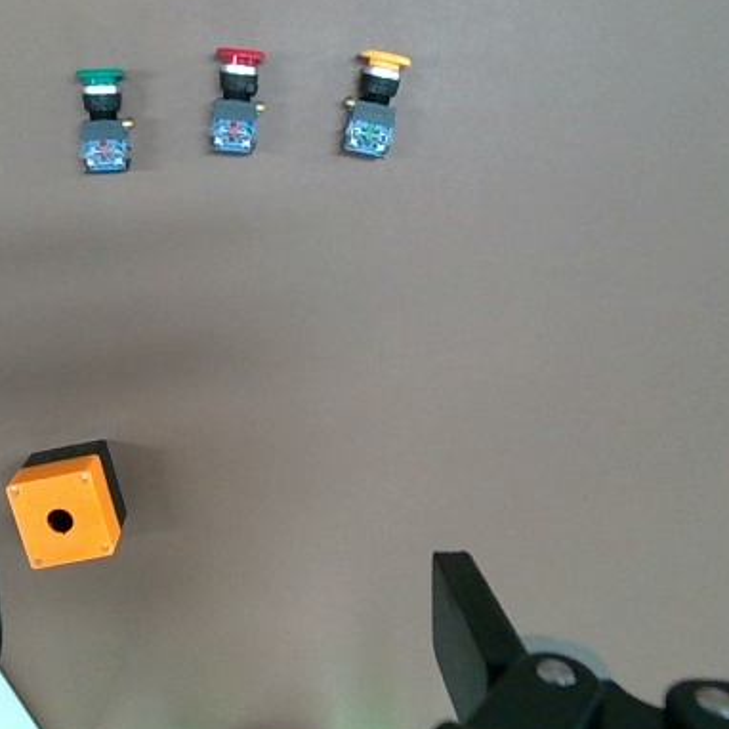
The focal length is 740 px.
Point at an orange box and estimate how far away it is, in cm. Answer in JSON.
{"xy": [65, 500], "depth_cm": 59.6}
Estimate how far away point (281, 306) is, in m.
0.624
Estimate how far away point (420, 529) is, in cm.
67.0
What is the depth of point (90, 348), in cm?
63.3
